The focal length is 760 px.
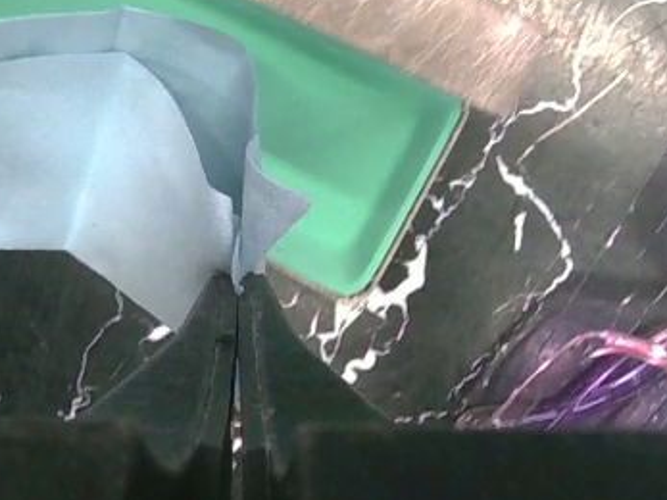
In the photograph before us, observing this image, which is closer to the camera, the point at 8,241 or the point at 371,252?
the point at 8,241

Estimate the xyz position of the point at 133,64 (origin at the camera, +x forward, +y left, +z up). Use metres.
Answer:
(0.147, 0.040, 0.038)

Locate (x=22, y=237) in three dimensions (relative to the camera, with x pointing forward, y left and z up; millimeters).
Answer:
(161, 69, 3)

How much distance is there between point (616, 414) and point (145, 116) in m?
0.161

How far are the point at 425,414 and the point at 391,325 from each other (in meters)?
0.029

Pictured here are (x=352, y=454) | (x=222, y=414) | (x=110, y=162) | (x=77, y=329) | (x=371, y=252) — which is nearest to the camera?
(x=352, y=454)

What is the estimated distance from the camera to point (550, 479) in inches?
1.35

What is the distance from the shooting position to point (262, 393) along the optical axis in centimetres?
8.9

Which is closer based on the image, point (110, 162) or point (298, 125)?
point (110, 162)

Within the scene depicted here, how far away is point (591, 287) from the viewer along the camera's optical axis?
0.219 m

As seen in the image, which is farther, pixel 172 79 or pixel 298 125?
pixel 298 125

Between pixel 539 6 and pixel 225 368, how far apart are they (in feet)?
0.487

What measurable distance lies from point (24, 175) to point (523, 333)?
0.475 feet

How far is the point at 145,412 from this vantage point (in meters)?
0.081

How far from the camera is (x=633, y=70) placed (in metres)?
0.204

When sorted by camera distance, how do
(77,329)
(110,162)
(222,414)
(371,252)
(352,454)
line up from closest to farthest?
(352,454) < (222,414) < (110,162) < (371,252) < (77,329)

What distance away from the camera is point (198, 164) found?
0.139m

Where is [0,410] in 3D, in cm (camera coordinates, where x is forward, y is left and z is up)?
(25.1, 11.4, -5.5)

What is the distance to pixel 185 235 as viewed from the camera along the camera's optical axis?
14.5cm

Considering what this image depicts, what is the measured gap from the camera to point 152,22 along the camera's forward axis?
0.148 meters

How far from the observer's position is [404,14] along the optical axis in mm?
126

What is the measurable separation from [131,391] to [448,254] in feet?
0.476

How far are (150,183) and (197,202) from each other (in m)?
0.012
